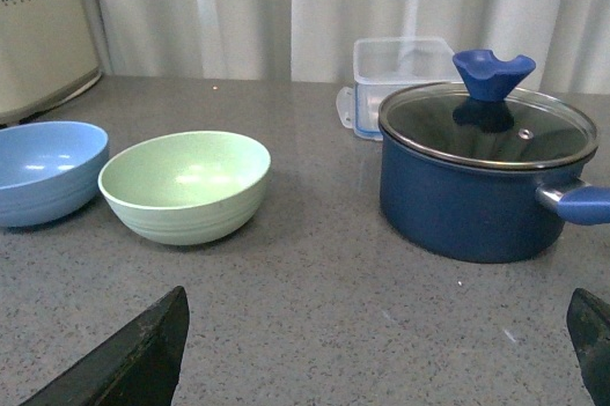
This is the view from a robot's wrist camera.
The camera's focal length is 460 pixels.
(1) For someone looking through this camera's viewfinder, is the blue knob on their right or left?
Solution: right
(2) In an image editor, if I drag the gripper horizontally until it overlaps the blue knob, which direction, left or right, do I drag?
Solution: right
